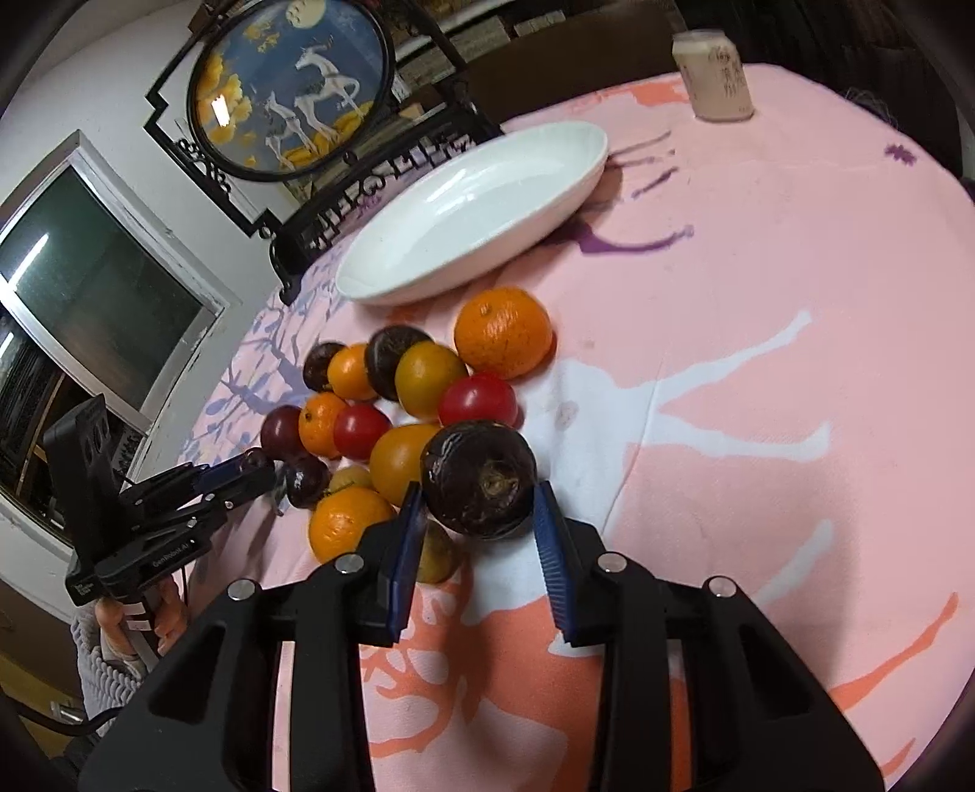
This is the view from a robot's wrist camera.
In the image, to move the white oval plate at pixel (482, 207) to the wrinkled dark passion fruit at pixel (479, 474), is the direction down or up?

down

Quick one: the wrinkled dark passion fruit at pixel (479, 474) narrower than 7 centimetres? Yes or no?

yes

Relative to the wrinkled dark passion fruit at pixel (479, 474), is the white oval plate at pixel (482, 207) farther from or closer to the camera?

farther

